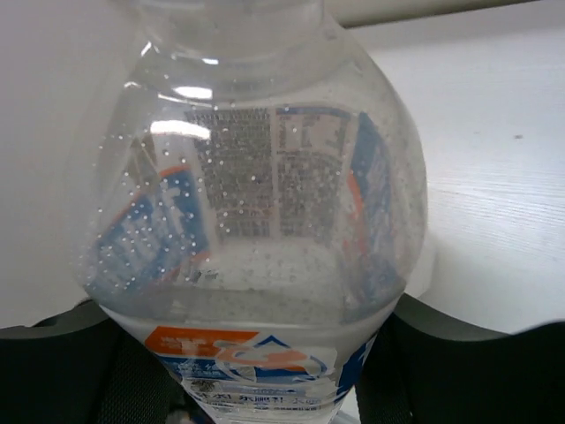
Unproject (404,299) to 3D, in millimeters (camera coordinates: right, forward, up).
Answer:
(33, 94, -22)

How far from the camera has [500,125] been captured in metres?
0.505

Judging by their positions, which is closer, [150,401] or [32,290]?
[150,401]

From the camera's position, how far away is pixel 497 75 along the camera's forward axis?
519 mm

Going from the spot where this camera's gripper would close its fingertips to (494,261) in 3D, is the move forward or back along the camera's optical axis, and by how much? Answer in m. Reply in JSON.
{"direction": "forward", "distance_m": 0.332}

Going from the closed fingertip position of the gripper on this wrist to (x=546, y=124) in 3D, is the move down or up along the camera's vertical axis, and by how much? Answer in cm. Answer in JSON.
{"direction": "up", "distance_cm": 14.6}

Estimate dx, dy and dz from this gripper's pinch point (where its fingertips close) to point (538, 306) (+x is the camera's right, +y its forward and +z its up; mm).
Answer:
(340, 295, -100)

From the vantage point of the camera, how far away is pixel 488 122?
1.692 feet

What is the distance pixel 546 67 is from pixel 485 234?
0.251m

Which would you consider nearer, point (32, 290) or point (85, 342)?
point (85, 342)

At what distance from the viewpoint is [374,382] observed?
93 mm

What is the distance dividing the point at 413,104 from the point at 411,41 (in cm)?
12.1

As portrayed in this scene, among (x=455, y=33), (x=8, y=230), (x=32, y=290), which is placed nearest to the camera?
(x=455, y=33)

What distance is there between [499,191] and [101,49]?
82.8cm

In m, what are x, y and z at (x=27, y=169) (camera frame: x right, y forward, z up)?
(-0.514, 0.689, 0.097)

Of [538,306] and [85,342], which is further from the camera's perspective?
[538,306]

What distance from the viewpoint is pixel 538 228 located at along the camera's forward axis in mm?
459

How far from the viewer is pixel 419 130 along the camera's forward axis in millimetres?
572

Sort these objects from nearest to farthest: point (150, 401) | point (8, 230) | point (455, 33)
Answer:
point (150, 401) < point (455, 33) < point (8, 230)

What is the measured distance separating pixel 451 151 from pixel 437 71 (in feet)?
0.470

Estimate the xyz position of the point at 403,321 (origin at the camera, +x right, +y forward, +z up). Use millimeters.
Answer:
(27, 75, -23)

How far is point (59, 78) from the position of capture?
70.2 cm

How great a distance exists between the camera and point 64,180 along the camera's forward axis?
740 mm

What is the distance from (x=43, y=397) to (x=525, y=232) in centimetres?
55.3

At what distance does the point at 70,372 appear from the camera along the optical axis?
0.061 meters

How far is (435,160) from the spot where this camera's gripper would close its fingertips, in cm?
48.5
